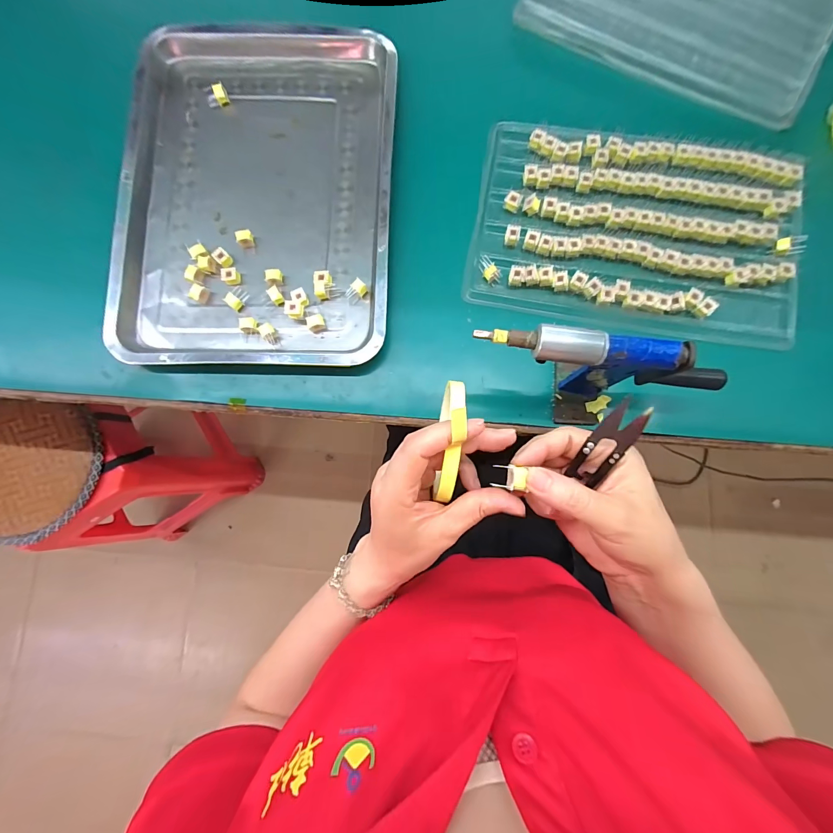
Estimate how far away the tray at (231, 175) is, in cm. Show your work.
Edges: (248, 25), (248, 364)
Actual size ≈ 36.9 cm
Apparent size = 364 - 25 = 339 px
Focal length ≈ 360 px
Depth = focal length × actual size / apparent size = 360 × 36.9 / 339 = 39.2 cm
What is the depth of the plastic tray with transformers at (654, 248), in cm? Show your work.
Edges: (476, 215), (800, 252)
Actual size ≈ 33.7 cm
Apparent size = √((800 - 476)² + (252 - 215)²) = 326 px
Depth = focal length × actual size / apparent size = 360 × 33.7 / 326 = 37.2 cm
